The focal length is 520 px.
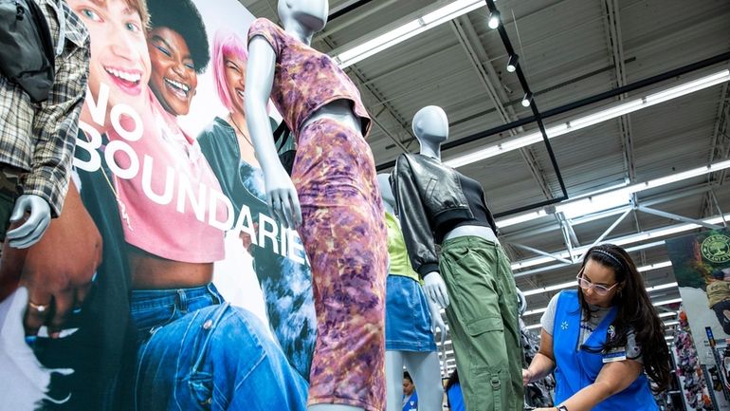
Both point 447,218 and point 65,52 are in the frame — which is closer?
point 65,52

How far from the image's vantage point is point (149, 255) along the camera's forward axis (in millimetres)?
2270

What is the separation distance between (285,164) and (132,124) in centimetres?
128

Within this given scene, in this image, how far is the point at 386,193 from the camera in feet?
9.07

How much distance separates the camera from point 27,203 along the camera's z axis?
1229 mm

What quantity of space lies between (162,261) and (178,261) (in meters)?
0.09

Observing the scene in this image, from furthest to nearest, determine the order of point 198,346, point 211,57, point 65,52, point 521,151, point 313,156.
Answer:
1. point 521,151
2. point 211,57
3. point 198,346
4. point 65,52
5. point 313,156

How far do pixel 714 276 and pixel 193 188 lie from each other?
7.95m

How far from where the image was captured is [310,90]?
137 cm

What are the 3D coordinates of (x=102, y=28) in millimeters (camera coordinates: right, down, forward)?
(-1220, -820, 2432)

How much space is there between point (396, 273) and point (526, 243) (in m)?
11.4

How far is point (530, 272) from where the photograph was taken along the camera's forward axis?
13.2 meters

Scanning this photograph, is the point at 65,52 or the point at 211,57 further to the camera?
the point at 211,57

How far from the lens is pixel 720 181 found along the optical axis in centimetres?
1063

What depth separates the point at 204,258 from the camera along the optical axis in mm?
2578

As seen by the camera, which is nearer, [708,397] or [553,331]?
[553,331]

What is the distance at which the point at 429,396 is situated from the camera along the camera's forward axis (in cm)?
209

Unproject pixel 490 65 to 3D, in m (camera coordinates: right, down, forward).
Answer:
(1.81, -2.02, 7.52)

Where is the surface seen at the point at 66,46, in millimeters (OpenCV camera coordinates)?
(-880, -470, 1542)

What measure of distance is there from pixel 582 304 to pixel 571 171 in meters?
9.00

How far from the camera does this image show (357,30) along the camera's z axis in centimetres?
671

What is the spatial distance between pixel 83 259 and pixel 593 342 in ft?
6.37

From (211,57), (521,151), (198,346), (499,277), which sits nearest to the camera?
(499,277)
